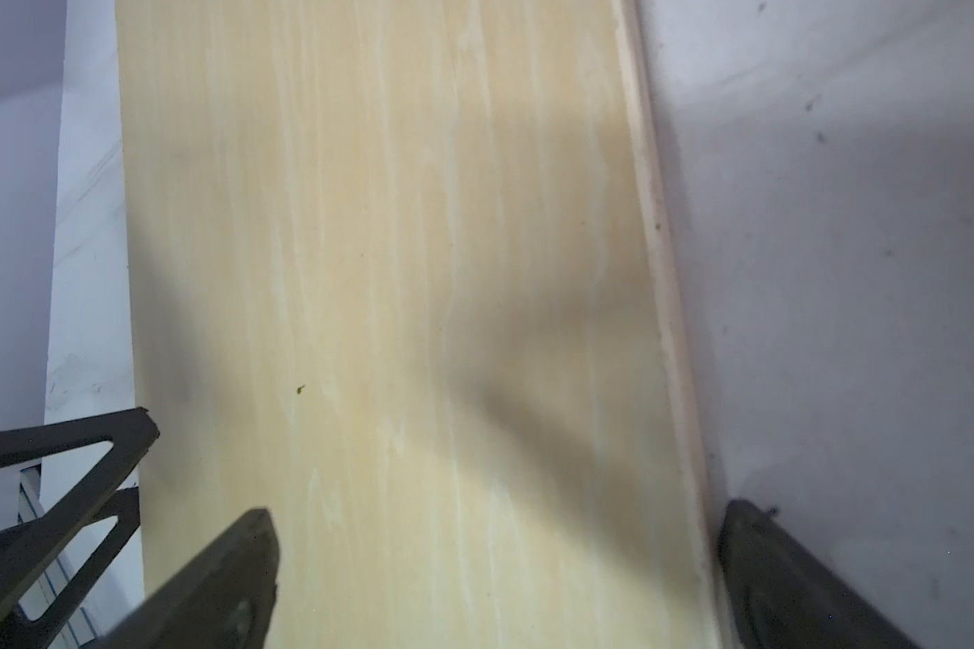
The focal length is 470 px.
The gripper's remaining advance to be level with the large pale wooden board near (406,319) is 62 millimeters.
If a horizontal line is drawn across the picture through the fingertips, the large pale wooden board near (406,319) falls above it.
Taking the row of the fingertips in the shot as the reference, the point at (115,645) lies below it.
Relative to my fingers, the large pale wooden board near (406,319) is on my left.
